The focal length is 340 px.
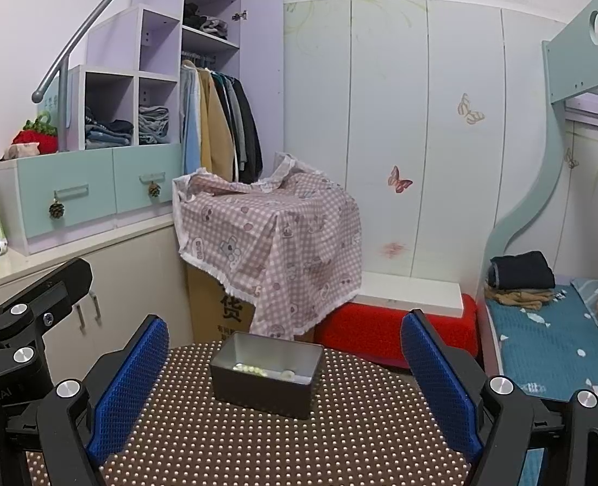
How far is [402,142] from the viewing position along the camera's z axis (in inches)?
61.66

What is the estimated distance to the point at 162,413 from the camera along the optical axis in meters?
0.41

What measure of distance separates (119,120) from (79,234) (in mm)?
476

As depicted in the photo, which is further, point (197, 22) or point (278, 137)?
point (278, 137)

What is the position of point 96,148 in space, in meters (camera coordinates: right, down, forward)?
(-0.696, -0.322, 0.973)

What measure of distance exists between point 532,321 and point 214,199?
138.8cm

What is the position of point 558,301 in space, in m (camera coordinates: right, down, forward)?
(1.243, 0.289, 1.232)

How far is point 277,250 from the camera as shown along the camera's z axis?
1.08 metres

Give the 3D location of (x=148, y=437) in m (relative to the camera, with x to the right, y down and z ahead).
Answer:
(-0.193, 0.258, 0.356)

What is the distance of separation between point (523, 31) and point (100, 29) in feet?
6.61

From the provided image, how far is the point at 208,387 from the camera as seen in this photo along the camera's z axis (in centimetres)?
47.2

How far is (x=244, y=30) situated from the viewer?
62.91 inches

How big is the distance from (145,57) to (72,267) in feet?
5.29

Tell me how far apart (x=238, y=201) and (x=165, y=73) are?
702 mm

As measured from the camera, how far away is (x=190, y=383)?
477mm

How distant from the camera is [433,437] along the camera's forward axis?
370 mm

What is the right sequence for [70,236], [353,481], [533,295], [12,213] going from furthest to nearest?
[533,295], [70,236], [12,213], [353,481]

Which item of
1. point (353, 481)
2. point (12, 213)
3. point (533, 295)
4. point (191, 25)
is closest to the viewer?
point (353, 481)

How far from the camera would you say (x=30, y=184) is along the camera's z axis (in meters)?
0.74

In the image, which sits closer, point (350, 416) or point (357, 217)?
point (350, 416)

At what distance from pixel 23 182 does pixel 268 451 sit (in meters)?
0.95

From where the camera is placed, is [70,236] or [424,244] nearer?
[70,236]

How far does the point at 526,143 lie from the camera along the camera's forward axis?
1.31 metres
